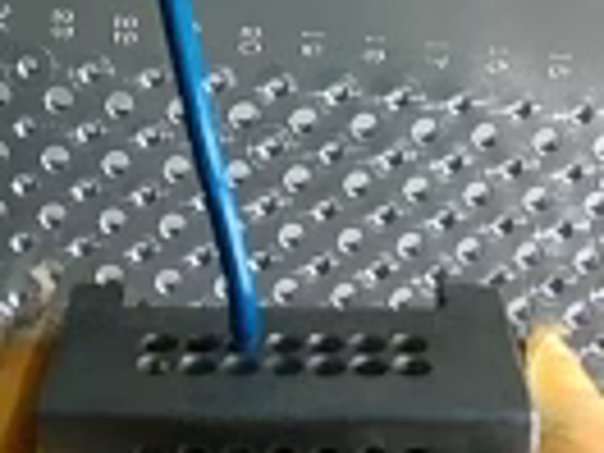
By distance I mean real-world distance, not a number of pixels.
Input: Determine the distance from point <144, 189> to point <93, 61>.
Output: Around 4.6 cm.
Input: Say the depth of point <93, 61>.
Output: The camera is 43.8 cm from point <93, 61>.
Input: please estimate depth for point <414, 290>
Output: Roughly 47.0 cm.
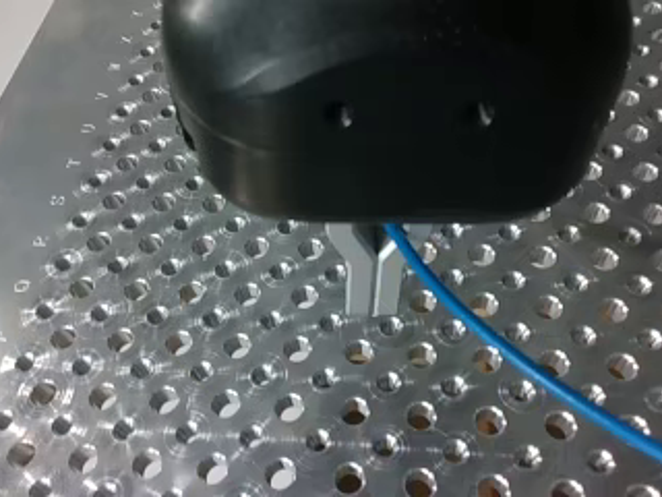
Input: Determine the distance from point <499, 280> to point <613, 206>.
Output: Around 5.3 cm.
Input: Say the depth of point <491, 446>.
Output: The camera is 18.1 cm from point <491, 446>.
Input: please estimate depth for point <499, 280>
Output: Roughly 21.3 cm.
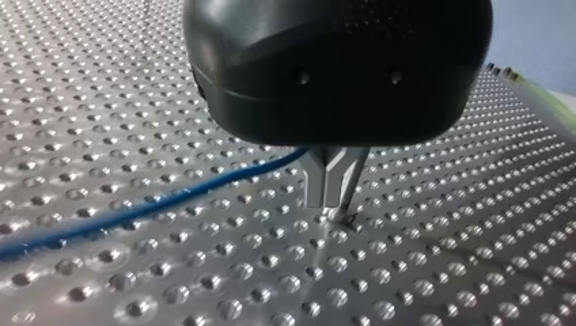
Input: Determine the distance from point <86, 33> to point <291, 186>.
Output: Around 26.1 cm.
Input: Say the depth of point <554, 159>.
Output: The camera is 37.5 cm from point <554, 159>.
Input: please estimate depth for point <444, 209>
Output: Roughly 25.0 cm.
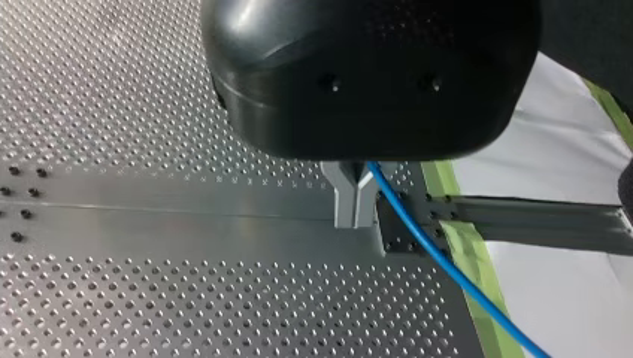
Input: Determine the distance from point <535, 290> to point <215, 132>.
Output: Around 47.7 cm.
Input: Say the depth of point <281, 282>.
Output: The camera is 51.8 cm from point <281, 282>.
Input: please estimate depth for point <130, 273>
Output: Roughly 49.1 cm.
